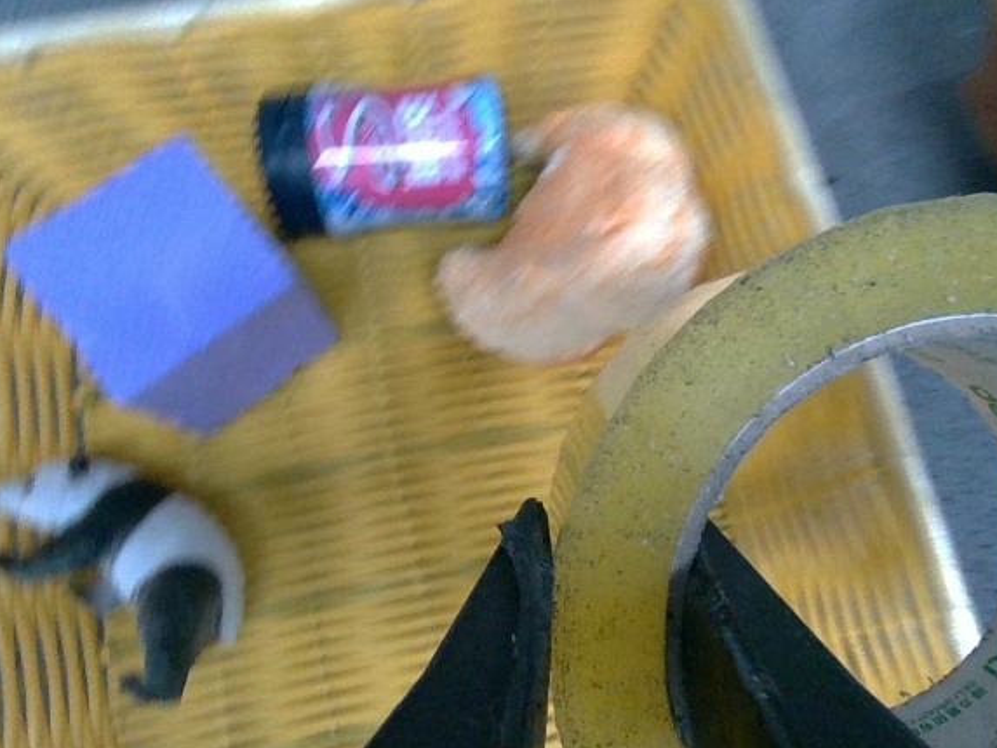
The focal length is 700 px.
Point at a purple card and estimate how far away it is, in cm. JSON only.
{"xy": [160, 284], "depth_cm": 18.3}
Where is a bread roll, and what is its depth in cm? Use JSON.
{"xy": [587, 235], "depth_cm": 20.8}
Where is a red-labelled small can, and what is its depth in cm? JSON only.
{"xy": [388, 155], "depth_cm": 21.8}
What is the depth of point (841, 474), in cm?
20.7
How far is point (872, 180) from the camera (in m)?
0.286
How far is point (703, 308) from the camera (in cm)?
8.6
